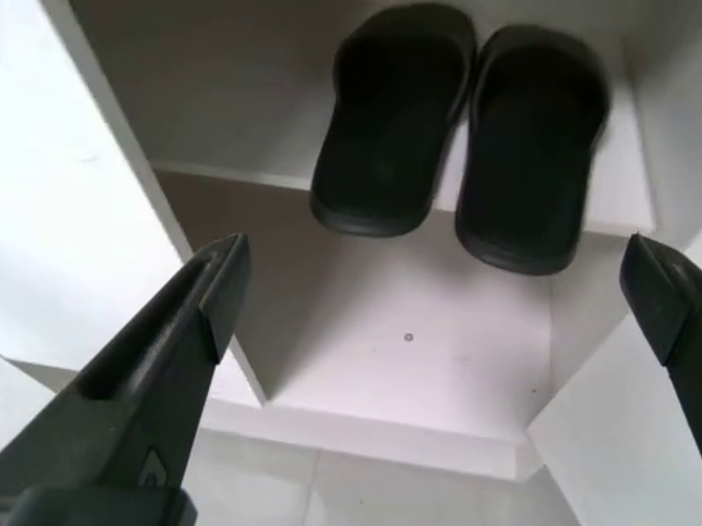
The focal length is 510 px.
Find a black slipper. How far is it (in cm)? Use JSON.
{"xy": [539, 106], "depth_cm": 31.4}
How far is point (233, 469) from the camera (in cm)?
56.7
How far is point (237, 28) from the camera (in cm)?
40.1
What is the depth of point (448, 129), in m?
0.312
